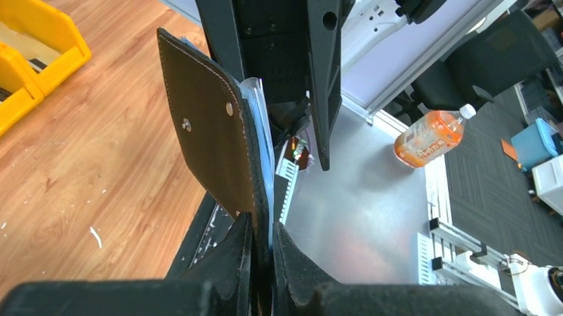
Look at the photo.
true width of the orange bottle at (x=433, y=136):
10.3 centimeters
